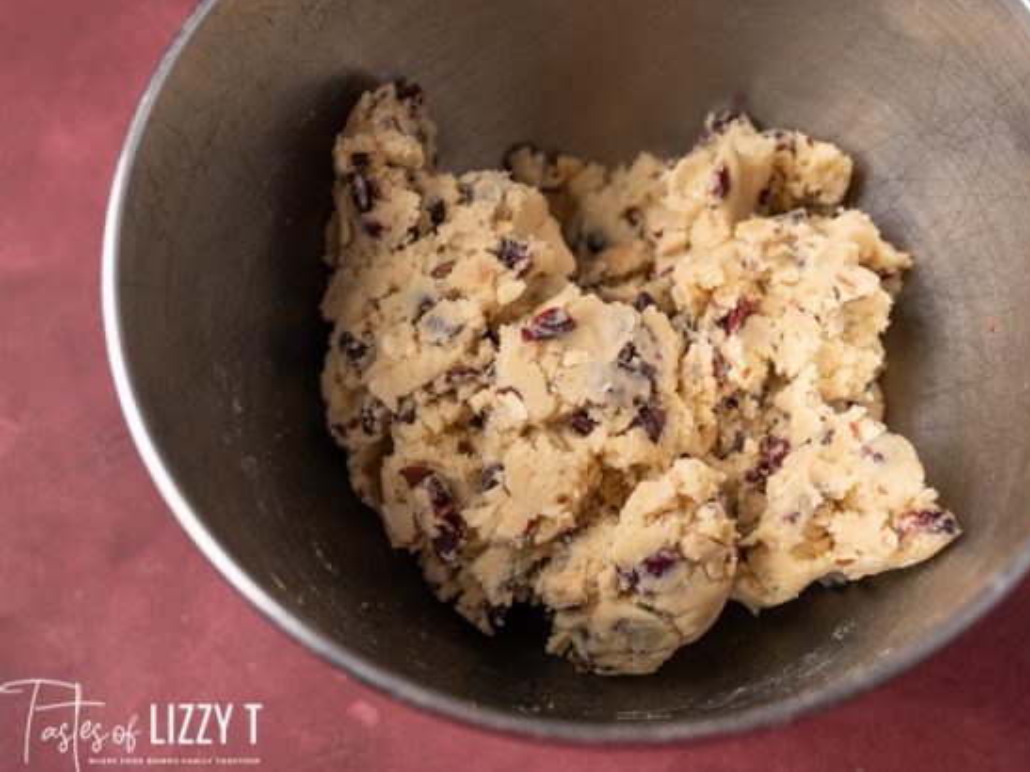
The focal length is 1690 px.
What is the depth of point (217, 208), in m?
0.374
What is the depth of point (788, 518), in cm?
37.2
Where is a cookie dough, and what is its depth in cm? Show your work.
Position in the image: (616, 381)
Opposite edges: (328, 262), (955, 522)
Apparent size = sqrt((955 - 328)^2 + (522 - 262)^2) = 679 px
True size: about 15.5 cm
Distance from the camera = focal length * true size / apparent size = 1690 * 15.5 / 679 = 38.6 cm
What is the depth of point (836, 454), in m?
0.377
